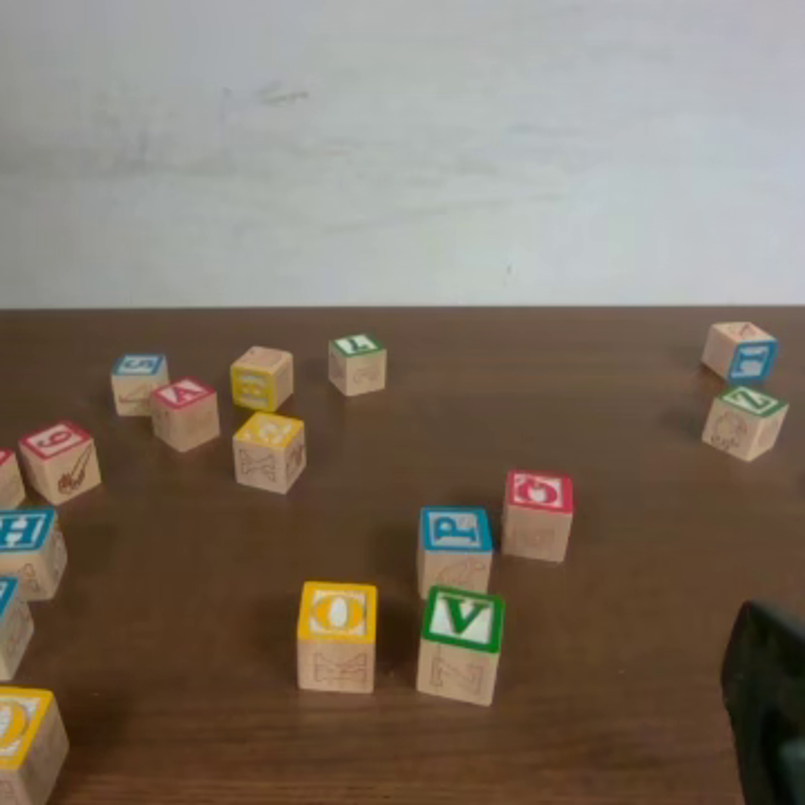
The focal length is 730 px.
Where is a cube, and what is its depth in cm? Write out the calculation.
Location: (338, 604)
Edge pixels: (334, 689), (339, 584)
Span in the image = sqrt((339 - 334)^2 + (689 - 584)^2) = 105 px
True span ≈ 4.0 cm
Depth = focal length * true span / span in the image = 730 * 4.0 / 105 = 27.8 cm
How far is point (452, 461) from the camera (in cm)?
42.6
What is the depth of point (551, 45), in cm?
51.8
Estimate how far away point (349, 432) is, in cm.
45.7
